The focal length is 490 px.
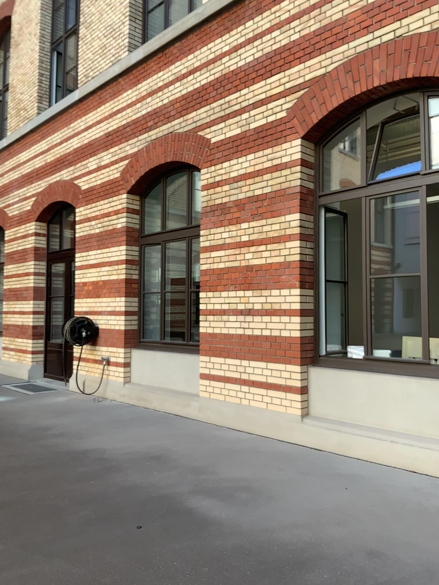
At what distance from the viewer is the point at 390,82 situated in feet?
14.3

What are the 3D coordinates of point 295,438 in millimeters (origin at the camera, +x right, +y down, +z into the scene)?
(737, 1463, 4863)

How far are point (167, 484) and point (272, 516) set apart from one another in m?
0.96

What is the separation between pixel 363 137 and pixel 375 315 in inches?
71.0

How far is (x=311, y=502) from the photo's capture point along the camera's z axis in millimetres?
3447

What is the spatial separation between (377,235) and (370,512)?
8.29 ft

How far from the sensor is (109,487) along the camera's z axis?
378 cm

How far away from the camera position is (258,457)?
448 cm

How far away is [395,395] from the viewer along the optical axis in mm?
4379

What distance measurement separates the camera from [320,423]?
4840 mm

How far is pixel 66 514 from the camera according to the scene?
3316 millimetres

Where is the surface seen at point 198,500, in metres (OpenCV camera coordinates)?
(-0.15, 1.50, 3.52)

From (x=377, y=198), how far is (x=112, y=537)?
12.0ft

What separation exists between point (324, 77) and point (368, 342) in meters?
2.70

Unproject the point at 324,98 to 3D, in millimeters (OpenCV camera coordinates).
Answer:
(1040, -1921, 4906)

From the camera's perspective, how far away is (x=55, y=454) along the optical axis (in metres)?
4.54

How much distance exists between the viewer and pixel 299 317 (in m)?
4.96
